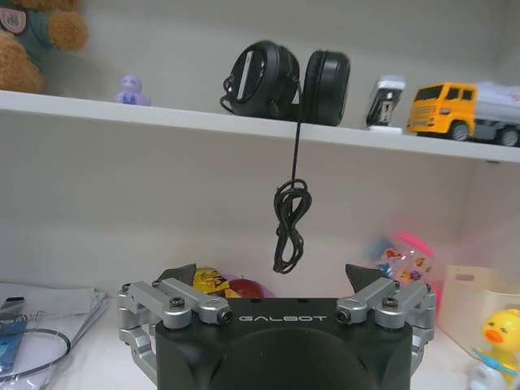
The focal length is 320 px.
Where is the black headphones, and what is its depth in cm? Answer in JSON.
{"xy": [284, 73], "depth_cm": 36.7}
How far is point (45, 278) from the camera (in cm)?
58.8
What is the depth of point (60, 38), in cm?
44.6
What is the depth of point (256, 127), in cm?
35.6
